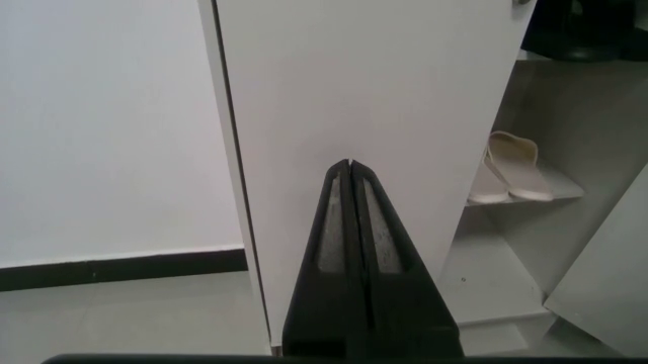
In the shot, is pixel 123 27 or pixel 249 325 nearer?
pixel 123 27

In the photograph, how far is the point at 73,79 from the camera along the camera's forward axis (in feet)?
1.590

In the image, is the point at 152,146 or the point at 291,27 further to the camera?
the point at 152,146

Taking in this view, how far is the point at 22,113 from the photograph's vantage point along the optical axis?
506mm

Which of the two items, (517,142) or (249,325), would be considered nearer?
(517,142)

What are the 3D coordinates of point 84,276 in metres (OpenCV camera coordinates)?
(-0.513, 0.195, 0.707)

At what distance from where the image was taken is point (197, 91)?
0.515m

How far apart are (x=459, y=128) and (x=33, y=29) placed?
1.814 ft

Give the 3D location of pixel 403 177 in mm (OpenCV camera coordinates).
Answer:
(77, -8, 322)

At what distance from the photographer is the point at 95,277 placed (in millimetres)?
710

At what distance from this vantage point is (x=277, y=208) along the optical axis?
317 millimetres

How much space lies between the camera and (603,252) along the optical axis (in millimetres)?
447

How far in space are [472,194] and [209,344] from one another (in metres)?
0.550

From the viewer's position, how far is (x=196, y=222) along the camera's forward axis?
671 millimetres

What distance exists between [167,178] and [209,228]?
0.455 ft

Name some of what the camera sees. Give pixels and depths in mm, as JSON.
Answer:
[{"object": "floor", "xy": [120, 319], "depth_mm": 673}]

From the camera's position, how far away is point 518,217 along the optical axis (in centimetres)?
62.6

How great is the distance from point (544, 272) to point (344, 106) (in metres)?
0.514
